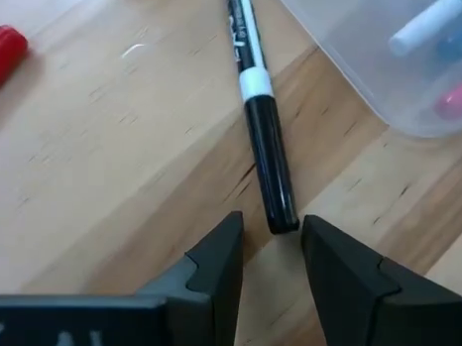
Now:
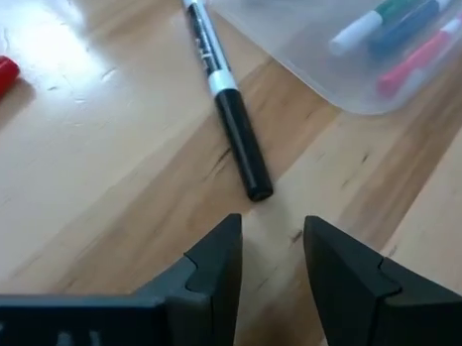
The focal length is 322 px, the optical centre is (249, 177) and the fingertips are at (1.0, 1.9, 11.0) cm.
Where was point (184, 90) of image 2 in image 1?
[215, 81]
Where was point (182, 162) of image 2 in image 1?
[204, 175]
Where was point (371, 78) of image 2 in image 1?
[432, 89]
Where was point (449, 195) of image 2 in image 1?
out of view
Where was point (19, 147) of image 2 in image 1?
[32, 140]
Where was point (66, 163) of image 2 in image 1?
[81, 165]
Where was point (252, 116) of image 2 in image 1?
[285, 125]
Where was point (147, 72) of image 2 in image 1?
[172, 52]
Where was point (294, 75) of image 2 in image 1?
[342, 75]
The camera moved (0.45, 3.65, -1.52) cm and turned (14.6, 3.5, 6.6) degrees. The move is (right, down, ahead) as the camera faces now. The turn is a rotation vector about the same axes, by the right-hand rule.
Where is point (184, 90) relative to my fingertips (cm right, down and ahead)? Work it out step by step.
Match in image 1: (215, 81)
Lens distortion: small
With the camera's turn undone = (215, 81) rotated by (-14.6, -3.5, -6.6) degrees = (191, 171)
Parallax in y = 171 − 90 = 81 px
Pixels from centre = 171 − 177 = -6 px
Depth = (focal length × move down − pixels from centre × move ahead) ÷ parallax = (322 × 3.65 − (-6) × (-1.52)) ÷ 81 = (1175.3 − 9.12) ÷ 81 = 1166.18 ÷ 81 = 14.4 cm
Right of the camera = (x − centre x) × depth ÷ focal length = (184 − 249) × 14.4 ÷ 322 = -2.9 cm
Down from the camera = (y − centre y) × depth ÷ focal length = (90 − 177) × 14.4 ÷ 322 = -3.9 cm
From the fingertips = (right, down, depth) − fingertips = (-2.9, -3.9, 14.4) − (1.0, 1.9, 11.0) = (-3.9, -5.8, 3.4) cm
Between the fingers? no
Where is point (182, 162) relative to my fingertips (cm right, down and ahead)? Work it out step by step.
Match in image 1: (204, 175)
Lens distortion: small
With the camera's turn undone = (204, 175) rotated by (-14.6, -3.5, -6.6) degrees = (187, 266)
Parallax in y = 266 − 162 = 104 px
Pixels from centre = 266 − 177 = 89 px
Depth = (focal length × move down − pixels from centre × move ahead) ÷ parallax = (322 × 3.65 − 89 × (-1.52)) ÷ 104 = (1175.3 − (-135.28)) ÷ 104 = 1310.58 ÷ 104 = 12.6 cm
Right of the camera = (x − centre x) × depth ÷ focal length = (182 − 249) × 12.6 ÷ 322 = -2.6 cm
Down from the camera = (y − centre y) × depth ÷ focal length = (162 − 177) × 12.6 ÷ 322 = -0.6 cm
From the fingertips = (right, down, depth) − fingertips = (-2.6, -0.6, 12.6) − (1.0, 1.9, 11.0) = (-3.6, -2.5, 1.6) cm
Between the fingers? no
